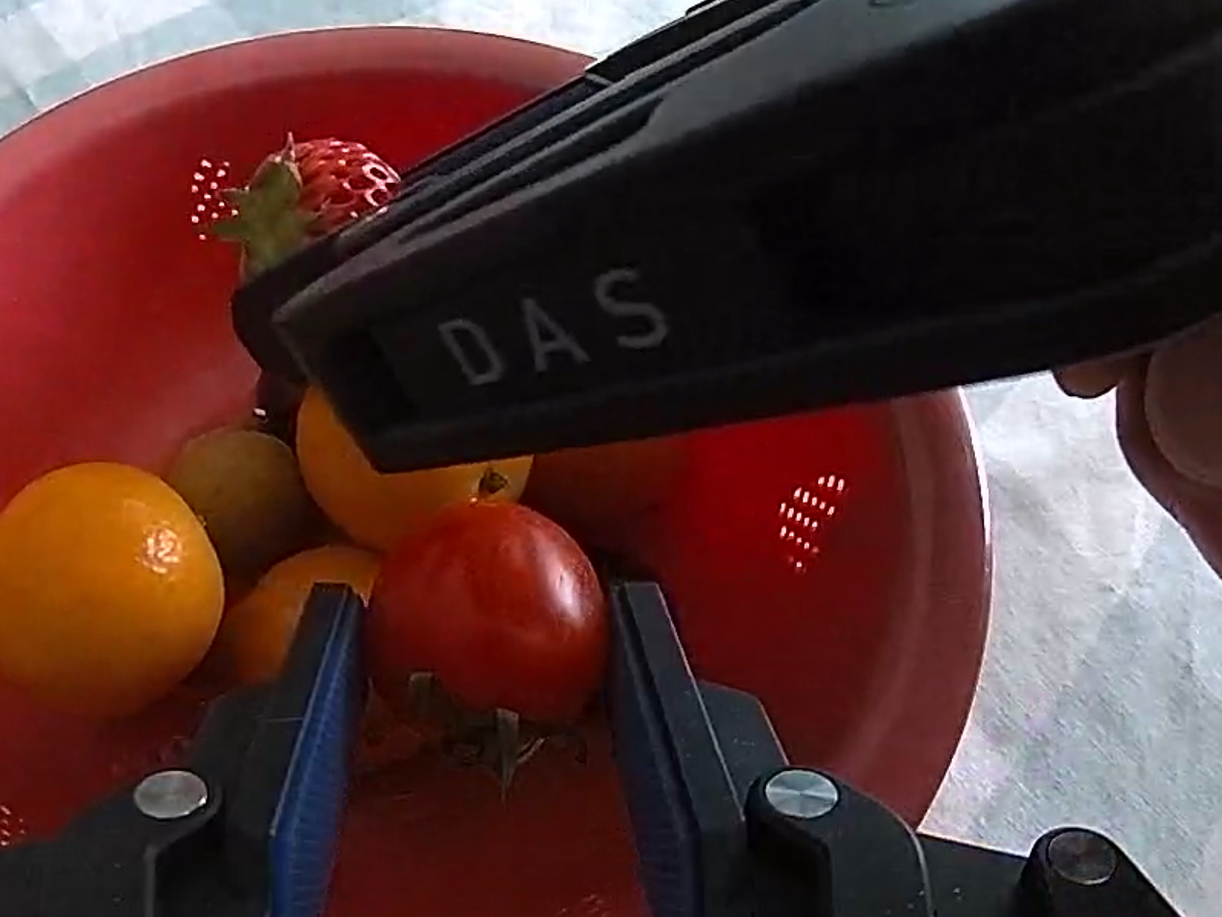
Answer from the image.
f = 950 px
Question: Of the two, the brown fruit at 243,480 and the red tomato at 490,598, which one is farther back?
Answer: brown fruit

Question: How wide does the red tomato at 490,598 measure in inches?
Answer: 1

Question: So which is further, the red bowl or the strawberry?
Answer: red bowl

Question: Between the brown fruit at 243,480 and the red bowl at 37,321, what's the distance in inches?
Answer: 2

